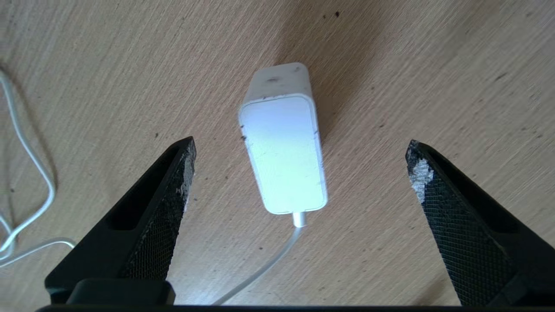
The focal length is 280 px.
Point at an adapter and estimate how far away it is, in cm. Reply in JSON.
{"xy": [282, 143], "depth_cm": 10.9}
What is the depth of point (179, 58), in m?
0.16
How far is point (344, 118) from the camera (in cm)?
16.3
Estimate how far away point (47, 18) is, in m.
0.16
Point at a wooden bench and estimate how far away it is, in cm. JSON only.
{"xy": [434, 64], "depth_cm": 15.1}
